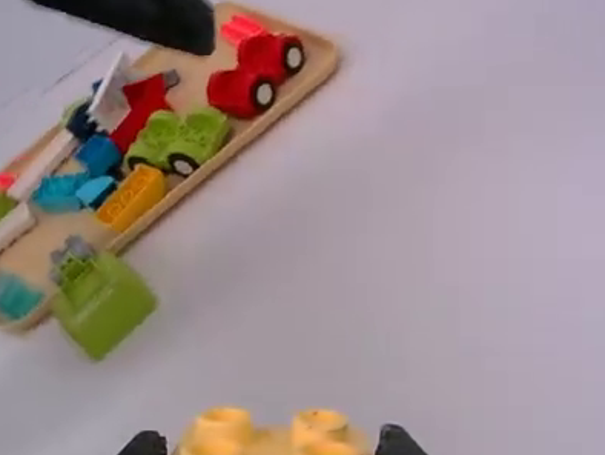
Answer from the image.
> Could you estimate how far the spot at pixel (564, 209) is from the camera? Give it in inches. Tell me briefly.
The camera is separated from the spot at pixel (564, 209) by 13.5 in.
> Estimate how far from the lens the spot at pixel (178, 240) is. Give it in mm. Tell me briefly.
The spot at pixel (178, 240) sits 469 mm from the camera.
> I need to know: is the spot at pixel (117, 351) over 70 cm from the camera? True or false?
false
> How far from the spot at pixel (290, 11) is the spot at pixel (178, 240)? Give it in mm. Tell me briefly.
The spot at pixel (178, 240) and the spot at pixel (290, 11) are 303 mm apart.
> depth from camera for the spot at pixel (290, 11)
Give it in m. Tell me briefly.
The z-distance from the camera to the spot at pixel (290, 11) is 0.638 m.
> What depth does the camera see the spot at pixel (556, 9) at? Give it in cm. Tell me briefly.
From the lens, the spot at pixel (556, 9) is about 45.9 cm away.
